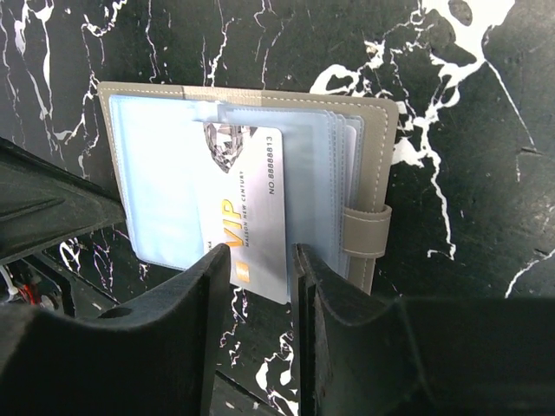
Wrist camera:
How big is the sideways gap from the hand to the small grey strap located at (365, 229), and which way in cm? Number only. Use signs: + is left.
-4.3
